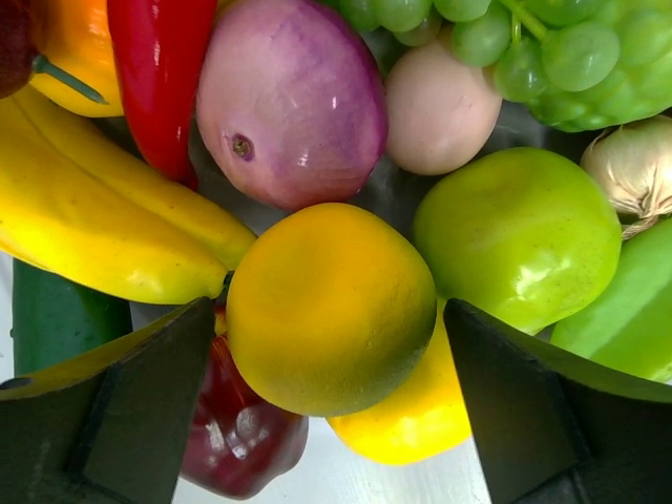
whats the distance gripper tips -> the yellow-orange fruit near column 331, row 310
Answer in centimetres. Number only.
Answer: 3.4
